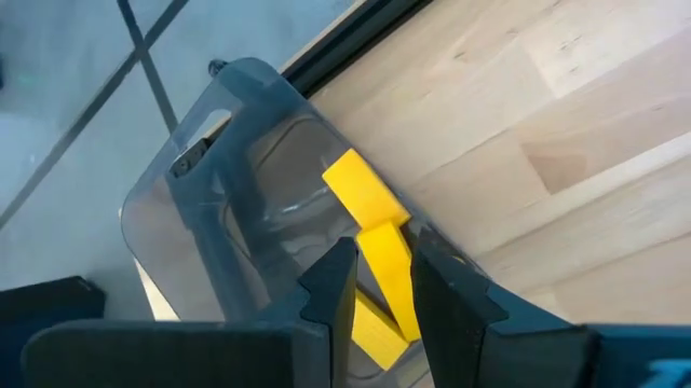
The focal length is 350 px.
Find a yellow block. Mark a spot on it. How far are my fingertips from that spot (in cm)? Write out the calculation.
Where the fingertips would meet: pixel (380, 259), depth ≈ 11.0 cm
Yellow block: pixel (361, 190), depth ≈ 23.1 cm
Ahead = object depth - fingertip depth = 23.1 - 11.0 = 12.1 cm
Right of the fingertips ≈ -0.2 cm
Down from the fingertips ≈ -2.4 cm
Total distance = √(ahead² + right² + down²) = √(12.1² + (-0.2)² + (-2.4)²) = 12.3 cm
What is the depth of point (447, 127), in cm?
23.0
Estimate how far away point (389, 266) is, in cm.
21.1
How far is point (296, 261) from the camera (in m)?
0.279
